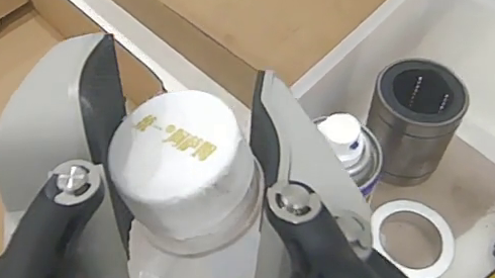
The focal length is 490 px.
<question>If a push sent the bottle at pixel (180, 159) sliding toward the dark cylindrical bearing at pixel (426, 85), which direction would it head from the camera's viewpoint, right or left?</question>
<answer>right</answer>
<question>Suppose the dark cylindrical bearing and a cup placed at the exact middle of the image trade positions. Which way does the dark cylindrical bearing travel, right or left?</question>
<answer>left</answer>
